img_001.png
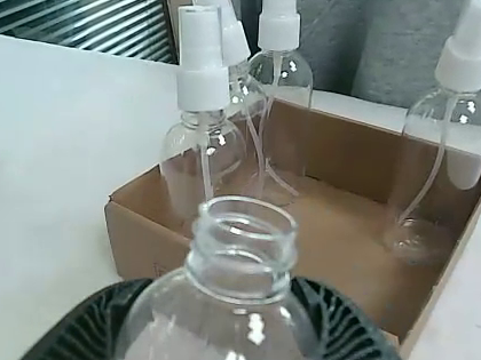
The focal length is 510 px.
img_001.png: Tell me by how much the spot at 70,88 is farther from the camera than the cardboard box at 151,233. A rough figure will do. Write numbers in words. ten inches
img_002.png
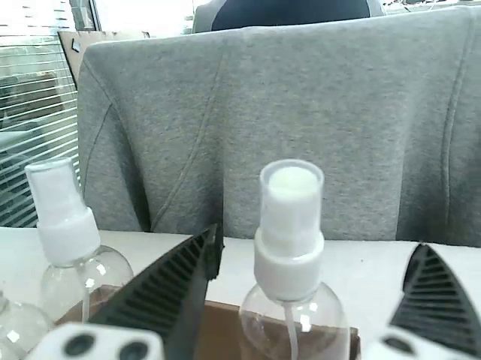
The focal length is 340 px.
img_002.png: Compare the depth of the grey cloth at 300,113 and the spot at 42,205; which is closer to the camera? the spot at 42,205
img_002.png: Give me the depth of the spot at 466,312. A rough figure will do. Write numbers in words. three inches
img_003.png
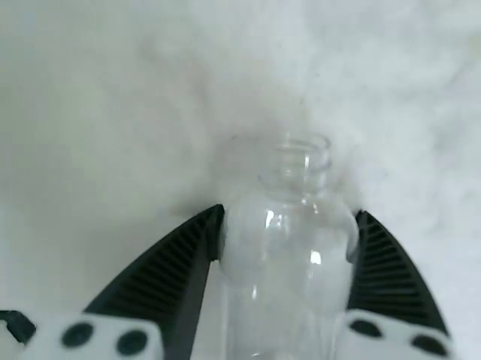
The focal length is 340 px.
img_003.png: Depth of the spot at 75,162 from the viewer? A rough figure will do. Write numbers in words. five inches
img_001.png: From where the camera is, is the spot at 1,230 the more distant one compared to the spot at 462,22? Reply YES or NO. YES
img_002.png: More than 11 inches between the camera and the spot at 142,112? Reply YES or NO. YES
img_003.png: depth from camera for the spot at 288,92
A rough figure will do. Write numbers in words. four inches
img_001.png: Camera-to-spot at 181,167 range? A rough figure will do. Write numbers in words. nine inches
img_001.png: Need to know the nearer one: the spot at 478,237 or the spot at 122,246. the spot at 122,246
